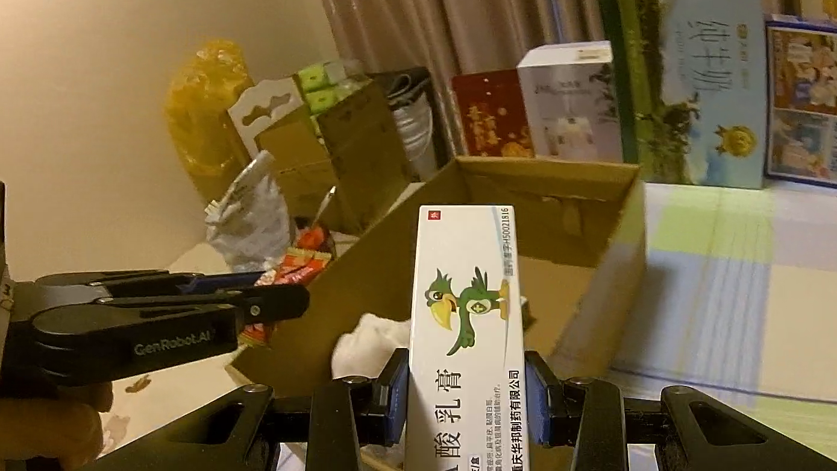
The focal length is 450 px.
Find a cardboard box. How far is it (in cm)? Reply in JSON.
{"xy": [465, 392], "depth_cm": 12.7}
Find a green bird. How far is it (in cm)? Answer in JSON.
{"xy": [475, 299], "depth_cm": 14.4}
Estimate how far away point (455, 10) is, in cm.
148.3
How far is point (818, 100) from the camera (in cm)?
43.1
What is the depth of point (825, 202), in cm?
46.2
